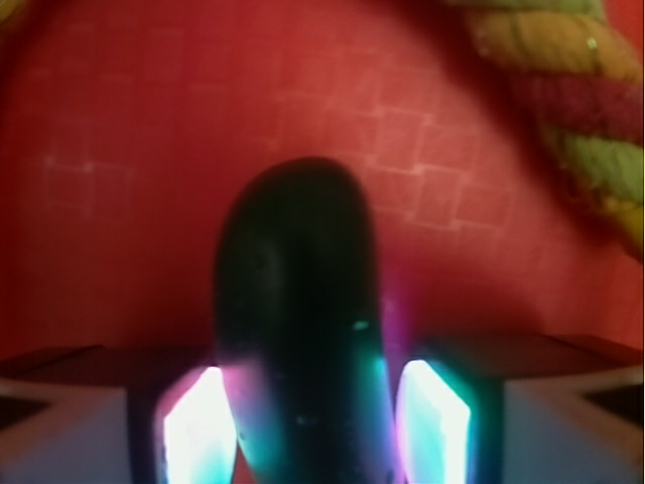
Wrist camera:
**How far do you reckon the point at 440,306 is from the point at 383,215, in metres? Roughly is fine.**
Approx. 0.02m.

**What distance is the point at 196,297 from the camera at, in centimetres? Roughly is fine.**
Approx. 6cm.

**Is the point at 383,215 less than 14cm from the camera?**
Yes.

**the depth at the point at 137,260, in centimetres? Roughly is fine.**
Approx. 6cm.

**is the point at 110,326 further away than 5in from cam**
No.

